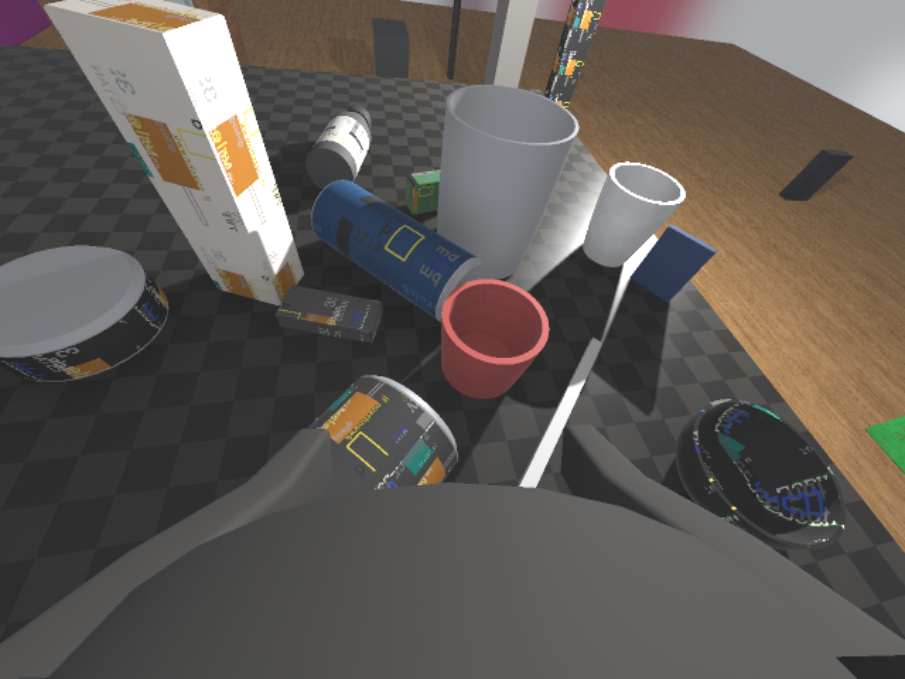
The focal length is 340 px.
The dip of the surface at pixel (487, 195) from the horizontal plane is 89 degrees.
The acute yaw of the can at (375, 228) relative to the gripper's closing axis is 38 degrees.
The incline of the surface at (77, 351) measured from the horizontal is 89 degrees.
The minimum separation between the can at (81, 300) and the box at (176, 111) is 3.0 cm.
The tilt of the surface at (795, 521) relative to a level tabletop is 65 degrees.
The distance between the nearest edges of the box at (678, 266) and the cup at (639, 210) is 0.6 cm.
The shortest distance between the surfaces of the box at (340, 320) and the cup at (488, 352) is 4.8 cm.
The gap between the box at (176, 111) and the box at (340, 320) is 0.7 cm.
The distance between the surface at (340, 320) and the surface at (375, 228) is 6.9 cm.
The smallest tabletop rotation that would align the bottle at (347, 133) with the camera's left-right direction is 86 degrees.
